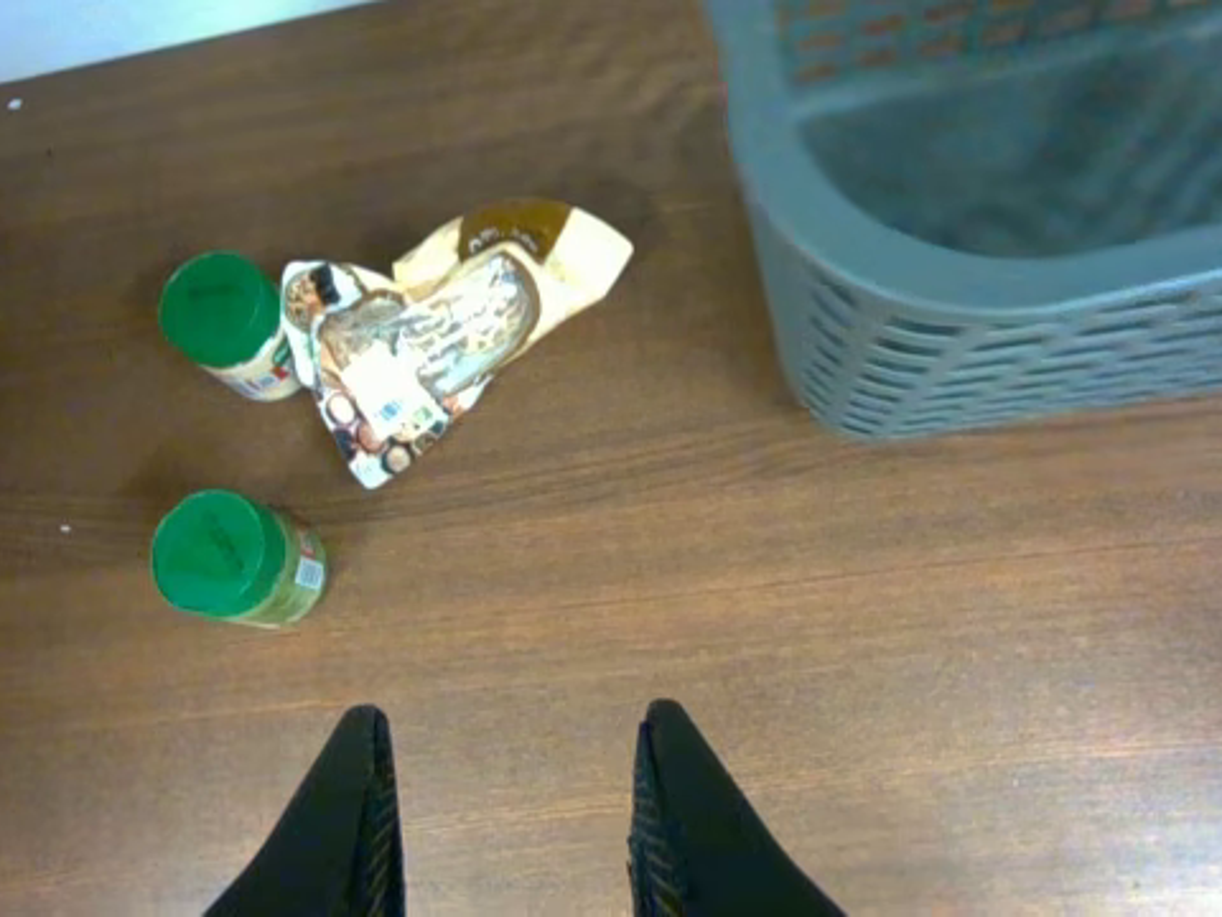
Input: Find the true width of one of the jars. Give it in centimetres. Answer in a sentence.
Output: One of the jars is approximately 6.4 centimeters in width.
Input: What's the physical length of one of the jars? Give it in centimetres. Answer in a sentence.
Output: From one end to the other, the jars are roughly 9.9 centimeters.
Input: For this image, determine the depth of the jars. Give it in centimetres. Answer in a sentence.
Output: The jars are at a depth of 43.4 centimeters.
